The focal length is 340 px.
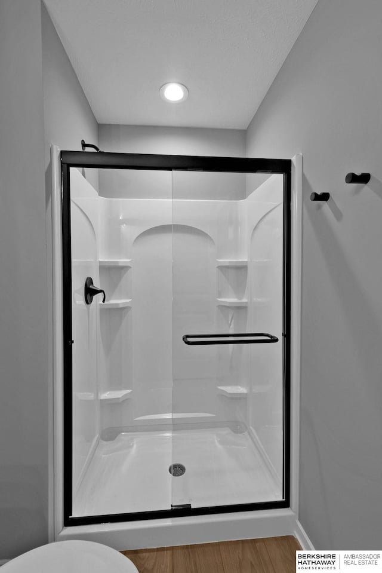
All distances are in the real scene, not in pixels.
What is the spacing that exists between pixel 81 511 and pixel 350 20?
237 cm

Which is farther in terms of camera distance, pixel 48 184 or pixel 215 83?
pixel 215 83

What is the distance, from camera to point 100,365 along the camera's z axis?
7.48 ft

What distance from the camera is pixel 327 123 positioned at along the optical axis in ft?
4.52

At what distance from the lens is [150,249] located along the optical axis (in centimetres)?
244

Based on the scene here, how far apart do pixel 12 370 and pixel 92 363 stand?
66 cm

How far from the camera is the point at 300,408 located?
167cm

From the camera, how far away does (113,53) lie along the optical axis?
5.89 feet

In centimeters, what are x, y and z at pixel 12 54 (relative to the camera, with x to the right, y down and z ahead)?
(-75, -98, 143)

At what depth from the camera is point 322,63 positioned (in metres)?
1.42

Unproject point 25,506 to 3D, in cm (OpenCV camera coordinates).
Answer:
(-74, 99, 152)

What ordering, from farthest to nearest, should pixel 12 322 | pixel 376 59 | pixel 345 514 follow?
pixel 12 322 > pixel 345 514 > pixel 376 59

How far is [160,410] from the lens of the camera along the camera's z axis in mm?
2158

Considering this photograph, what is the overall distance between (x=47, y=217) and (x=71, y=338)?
0.59 m

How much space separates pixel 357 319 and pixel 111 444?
5.78 feet

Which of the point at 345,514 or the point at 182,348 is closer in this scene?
the point at 345,514

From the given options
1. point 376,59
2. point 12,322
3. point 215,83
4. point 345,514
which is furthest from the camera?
point 215,83

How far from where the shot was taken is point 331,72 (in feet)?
4.39

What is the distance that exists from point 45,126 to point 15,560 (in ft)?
5.83

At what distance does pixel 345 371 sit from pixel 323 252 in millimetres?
494

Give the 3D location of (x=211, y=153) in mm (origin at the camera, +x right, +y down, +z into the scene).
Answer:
(165, -1059, 2709)

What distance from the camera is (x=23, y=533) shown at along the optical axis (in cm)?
152

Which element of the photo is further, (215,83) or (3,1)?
(215,83)
